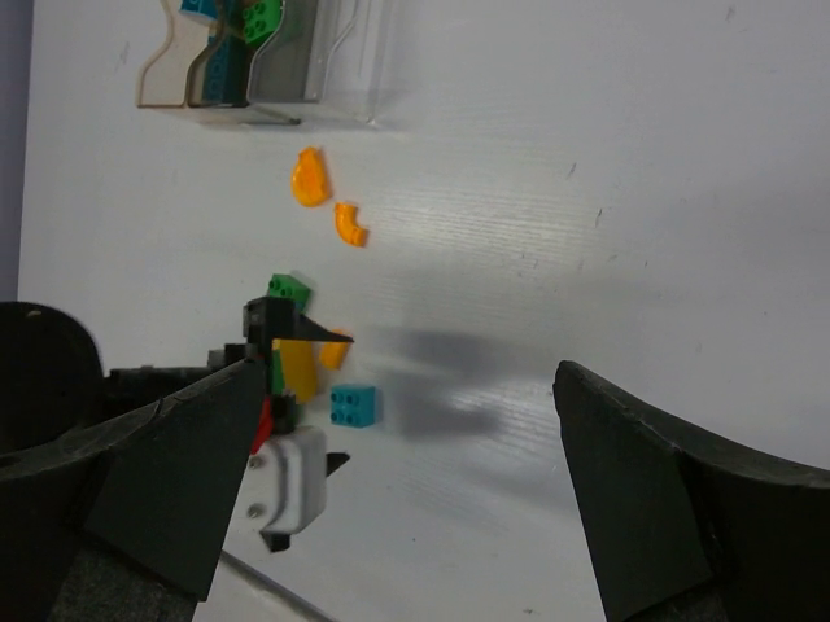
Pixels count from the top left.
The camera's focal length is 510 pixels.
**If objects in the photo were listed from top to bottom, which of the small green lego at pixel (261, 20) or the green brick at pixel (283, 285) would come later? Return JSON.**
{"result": "the green brick"}

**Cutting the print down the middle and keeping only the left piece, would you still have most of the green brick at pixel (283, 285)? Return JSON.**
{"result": "yes"}

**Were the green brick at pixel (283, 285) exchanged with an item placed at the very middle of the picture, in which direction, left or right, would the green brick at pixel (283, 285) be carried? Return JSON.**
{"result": "right"}

